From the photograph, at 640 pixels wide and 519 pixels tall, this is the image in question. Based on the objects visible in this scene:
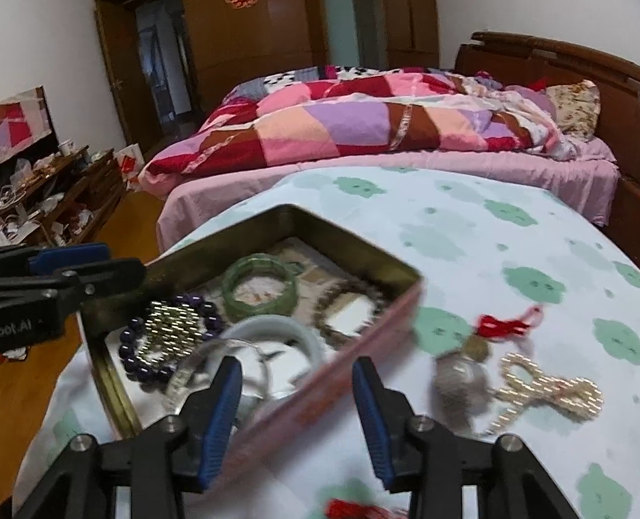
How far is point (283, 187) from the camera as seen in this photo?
394 millimetres

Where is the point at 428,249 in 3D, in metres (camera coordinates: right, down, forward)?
(0.103, -0.010, 0.286)

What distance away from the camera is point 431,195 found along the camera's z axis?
1.180 feet

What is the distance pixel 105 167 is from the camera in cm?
174.8

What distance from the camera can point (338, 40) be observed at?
321.0 centimetres

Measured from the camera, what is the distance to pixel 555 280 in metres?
0.23

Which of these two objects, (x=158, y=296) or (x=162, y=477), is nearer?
(x=162, y=477)

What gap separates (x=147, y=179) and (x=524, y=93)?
1724 millimetres

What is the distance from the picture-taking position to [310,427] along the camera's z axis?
160mm

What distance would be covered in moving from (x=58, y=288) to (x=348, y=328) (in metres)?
0.18

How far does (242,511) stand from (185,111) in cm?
528.3

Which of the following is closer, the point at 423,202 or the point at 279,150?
the point at 423,202

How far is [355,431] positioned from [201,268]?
0.17m

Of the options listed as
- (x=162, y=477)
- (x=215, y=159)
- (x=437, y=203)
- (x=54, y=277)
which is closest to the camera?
(x=162, y=477)

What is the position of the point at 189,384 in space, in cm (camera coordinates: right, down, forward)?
(-7.9, 7.6, 16.7)

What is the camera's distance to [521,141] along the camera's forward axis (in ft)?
3.14

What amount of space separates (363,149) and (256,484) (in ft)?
2.90

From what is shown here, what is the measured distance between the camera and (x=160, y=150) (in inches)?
123.18

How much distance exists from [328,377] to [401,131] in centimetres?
90.4

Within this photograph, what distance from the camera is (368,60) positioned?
3131 millimetres

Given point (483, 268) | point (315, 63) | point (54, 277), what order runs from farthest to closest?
1. point (315, 63)
2. point (483, 268)
3. point (54, 277)

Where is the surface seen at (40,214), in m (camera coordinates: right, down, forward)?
(-1.401, -0.271, 1.100)

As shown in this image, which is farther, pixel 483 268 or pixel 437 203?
pixel 437 203
